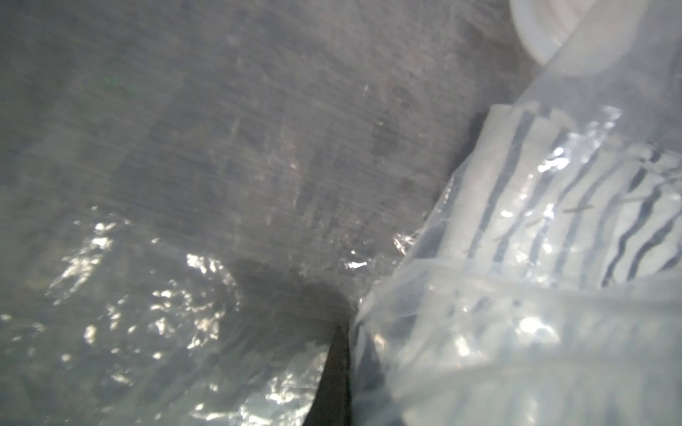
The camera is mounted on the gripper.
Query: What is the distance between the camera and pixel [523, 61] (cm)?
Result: 9.1cm
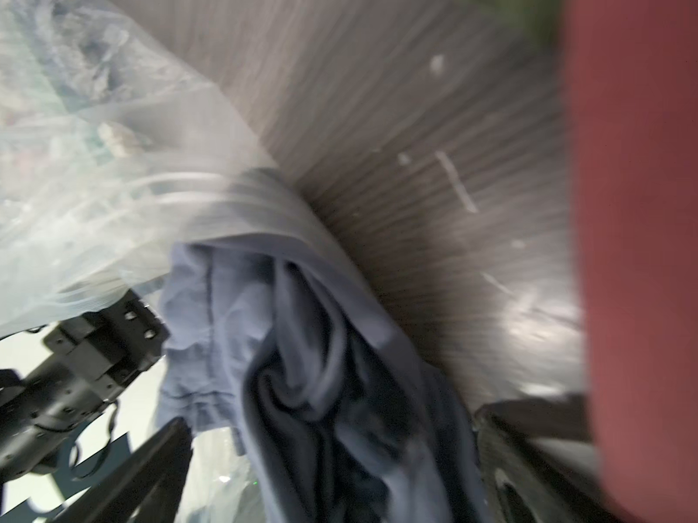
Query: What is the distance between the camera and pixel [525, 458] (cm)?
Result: 7.7cm
